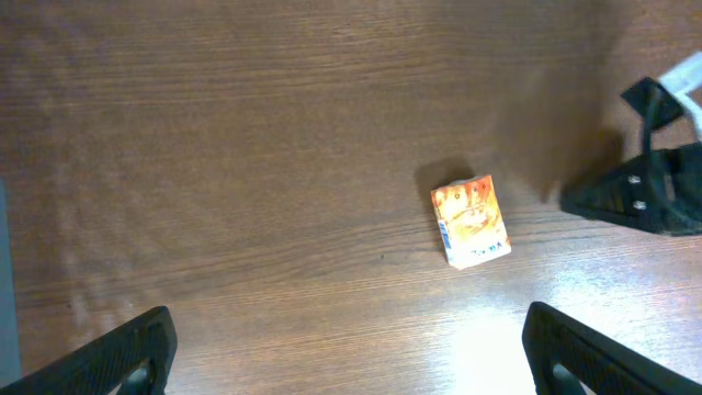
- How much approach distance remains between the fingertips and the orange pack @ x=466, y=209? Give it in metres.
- The orange pack @ x=466, y=209: 0.208 m.
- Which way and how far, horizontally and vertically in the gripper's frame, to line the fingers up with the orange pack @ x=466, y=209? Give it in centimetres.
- Shift 10.1 cm to the right and 7.4 cm down.
